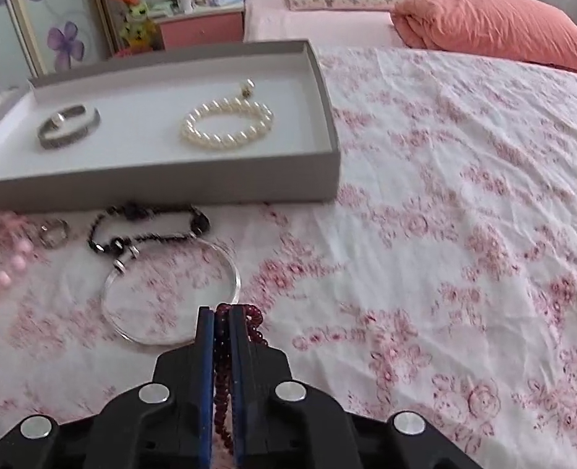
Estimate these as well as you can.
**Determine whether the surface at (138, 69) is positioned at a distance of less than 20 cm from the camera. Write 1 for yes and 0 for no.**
0

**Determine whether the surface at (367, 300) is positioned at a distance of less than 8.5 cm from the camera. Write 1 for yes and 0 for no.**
0

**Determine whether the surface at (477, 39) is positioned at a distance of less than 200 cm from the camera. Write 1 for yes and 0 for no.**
1

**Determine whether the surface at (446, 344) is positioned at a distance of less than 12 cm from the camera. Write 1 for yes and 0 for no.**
0

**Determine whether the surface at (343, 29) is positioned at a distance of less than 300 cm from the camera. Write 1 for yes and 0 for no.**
1

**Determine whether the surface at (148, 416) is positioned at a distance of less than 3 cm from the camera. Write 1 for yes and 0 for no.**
0

